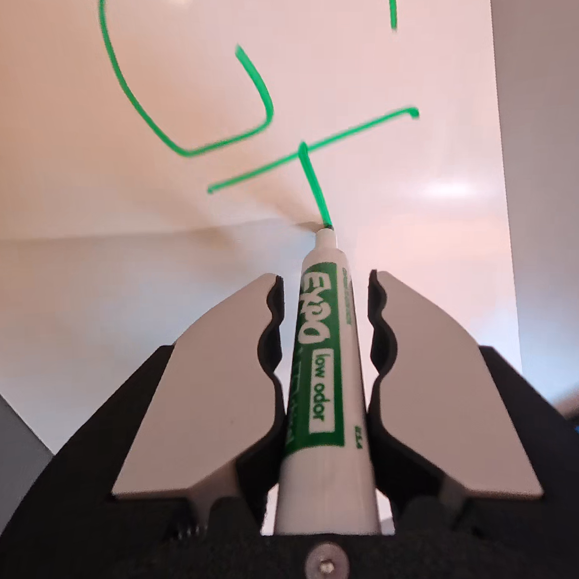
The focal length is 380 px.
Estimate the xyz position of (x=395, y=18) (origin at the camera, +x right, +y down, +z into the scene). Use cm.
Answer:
(3.8, -9.3, 13.1)

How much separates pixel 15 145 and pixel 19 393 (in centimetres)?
10.1

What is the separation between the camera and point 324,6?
12.8 cm

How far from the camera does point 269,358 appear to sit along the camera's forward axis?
10.0cm

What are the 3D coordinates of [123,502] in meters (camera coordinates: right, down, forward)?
(-0.026, 0.034, 0.063)

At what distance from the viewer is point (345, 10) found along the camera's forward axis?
0.129 metres

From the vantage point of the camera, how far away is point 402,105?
5.54 inches

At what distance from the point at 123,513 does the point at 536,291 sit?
0.193m

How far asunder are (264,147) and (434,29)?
73mm

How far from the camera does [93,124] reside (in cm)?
13.7

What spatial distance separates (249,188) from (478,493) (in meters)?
0.124

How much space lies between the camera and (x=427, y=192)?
0.504 feet

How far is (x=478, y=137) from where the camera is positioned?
0.147 m

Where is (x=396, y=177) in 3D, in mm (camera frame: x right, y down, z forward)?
(45, -45, 151)

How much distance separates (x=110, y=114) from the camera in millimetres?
137

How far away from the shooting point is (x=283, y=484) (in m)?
0.066
